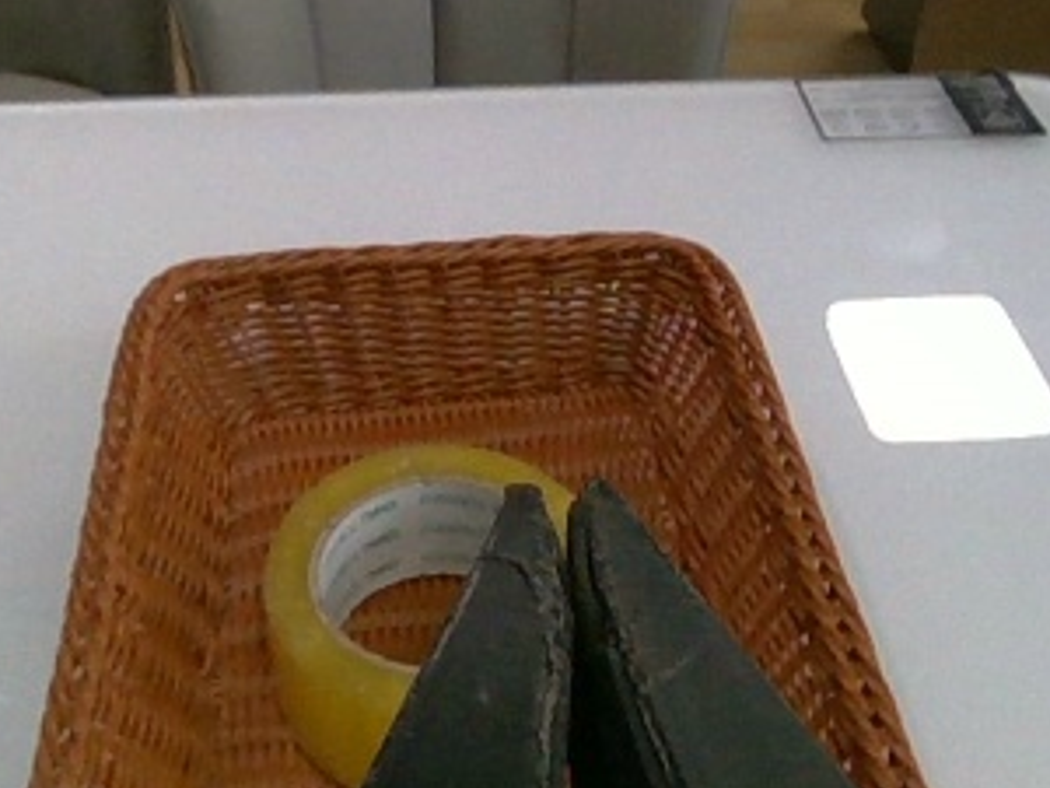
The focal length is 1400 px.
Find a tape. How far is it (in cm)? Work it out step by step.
Pixel: (397, 516)
Opposite edges: (281, 701), (481, 453)
Apparent size = √((481 − 281)² + (701 − 453)²) = 319 px
Actual size ≈ 10.7 cm
Distance from the camera = focal length × actual size / apparent size = 1400 × 10.7 / 319 = 47.0 cm
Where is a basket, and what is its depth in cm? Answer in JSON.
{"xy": [593, 351], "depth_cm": 59.2}
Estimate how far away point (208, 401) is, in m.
0.57
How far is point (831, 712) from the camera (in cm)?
41.4
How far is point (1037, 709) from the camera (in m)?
0.48
